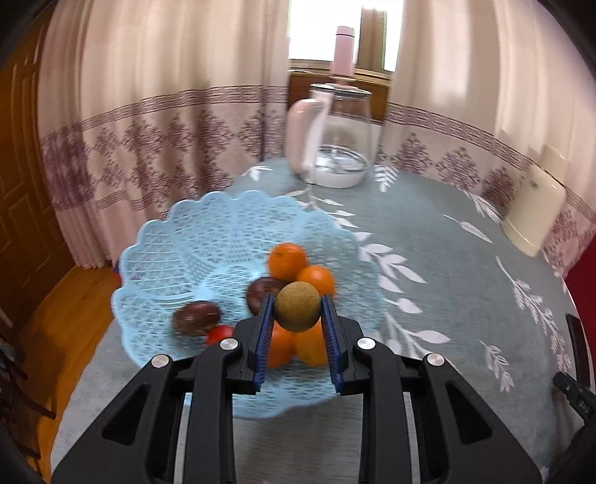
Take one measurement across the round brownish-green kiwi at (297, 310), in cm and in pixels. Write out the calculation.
True span ~ 2.8 cm
Opposite edges: (297, 281), (297, 333)
Apparent span = 333 - 281 = 52 px
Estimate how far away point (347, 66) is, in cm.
47.0
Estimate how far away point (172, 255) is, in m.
0.197
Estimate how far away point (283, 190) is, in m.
0.381
